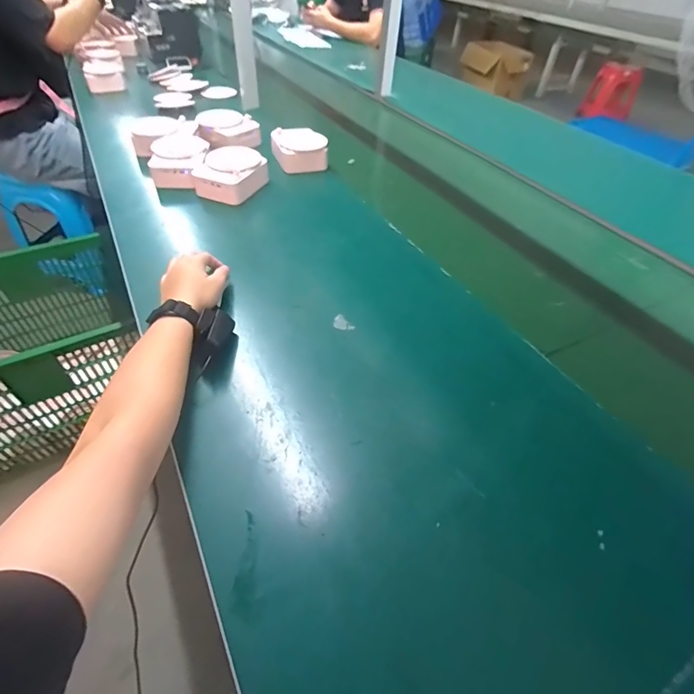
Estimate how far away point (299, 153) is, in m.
0.82
